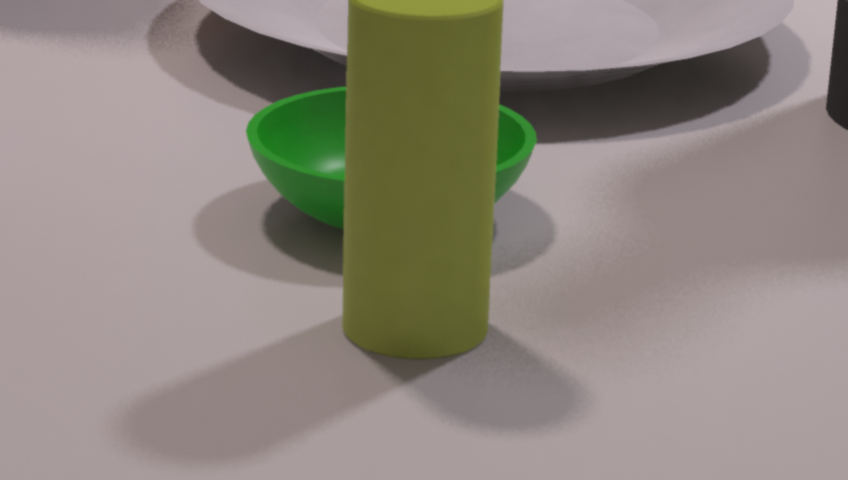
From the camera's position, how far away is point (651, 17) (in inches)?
30.83

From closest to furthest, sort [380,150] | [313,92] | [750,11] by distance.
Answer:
[380,150] → [313,92] → [750,11]

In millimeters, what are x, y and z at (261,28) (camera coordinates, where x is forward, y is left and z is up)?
(702, 53, 69)

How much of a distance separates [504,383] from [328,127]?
14.3 cm

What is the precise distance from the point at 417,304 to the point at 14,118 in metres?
0.208

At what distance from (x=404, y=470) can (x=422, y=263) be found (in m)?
0.061

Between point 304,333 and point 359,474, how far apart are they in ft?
0.239

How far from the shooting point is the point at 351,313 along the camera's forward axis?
20.86 inches

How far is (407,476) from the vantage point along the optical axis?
1.548 ft

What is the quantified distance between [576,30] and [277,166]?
0.215 m

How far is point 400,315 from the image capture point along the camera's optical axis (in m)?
0.521

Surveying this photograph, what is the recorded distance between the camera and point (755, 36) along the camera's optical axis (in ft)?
2.319

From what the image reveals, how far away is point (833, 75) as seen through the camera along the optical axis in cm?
69.6

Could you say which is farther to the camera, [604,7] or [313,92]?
[604,7]

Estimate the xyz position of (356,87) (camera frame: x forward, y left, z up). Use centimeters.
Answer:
(50.7, 1.6, 3.6)

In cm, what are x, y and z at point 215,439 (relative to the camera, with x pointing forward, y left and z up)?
(48.5, 4.7, -4.5)

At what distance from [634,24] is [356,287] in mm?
280

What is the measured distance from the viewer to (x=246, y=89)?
0.708 metres

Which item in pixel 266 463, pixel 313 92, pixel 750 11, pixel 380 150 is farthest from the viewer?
pixel 750 11

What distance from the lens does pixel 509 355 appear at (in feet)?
1.737

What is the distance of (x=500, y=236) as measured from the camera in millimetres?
599

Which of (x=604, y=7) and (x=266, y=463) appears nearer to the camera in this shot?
(x=266, y=463)
